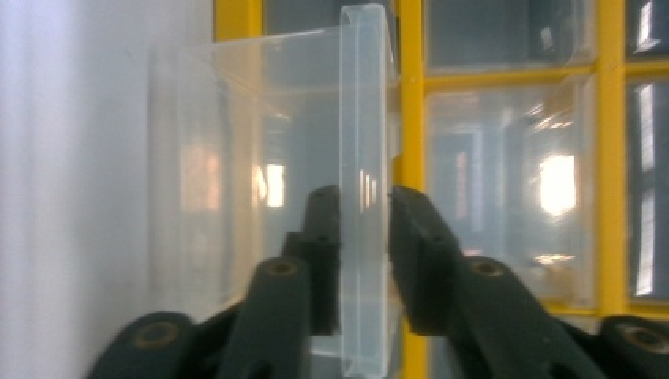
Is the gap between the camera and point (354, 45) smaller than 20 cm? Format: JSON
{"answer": true}
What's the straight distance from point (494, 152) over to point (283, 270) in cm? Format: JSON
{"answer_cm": 15.8}
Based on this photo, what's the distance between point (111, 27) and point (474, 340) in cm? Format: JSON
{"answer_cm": 15.8}
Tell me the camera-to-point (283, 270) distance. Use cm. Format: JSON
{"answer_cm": 7.0}
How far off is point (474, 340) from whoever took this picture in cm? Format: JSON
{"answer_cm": 5.4}
